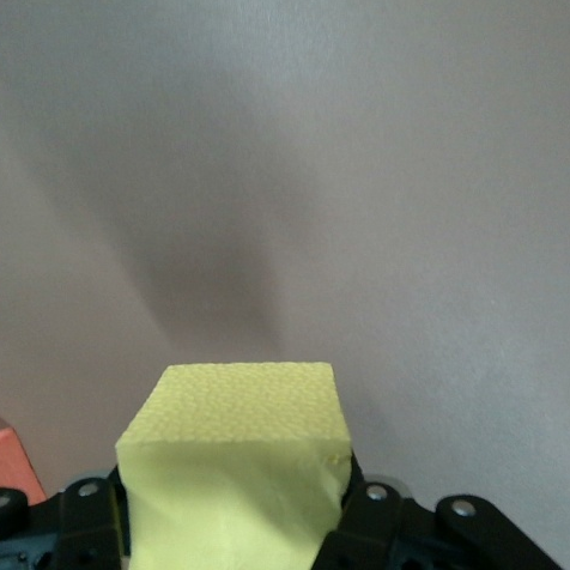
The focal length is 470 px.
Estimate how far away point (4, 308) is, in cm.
28.5
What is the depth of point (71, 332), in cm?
28.3
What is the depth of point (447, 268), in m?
0.25
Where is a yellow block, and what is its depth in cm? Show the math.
Location: (235, 450)
Endpoints: (119, 466), (349, 466)
Apparent size = 349 − 119 = 230 px
True size ≈ 5.9 cm
Depth = focal length × true size / apparent size = 470 × 5.9 / 230 = 12.1 cm
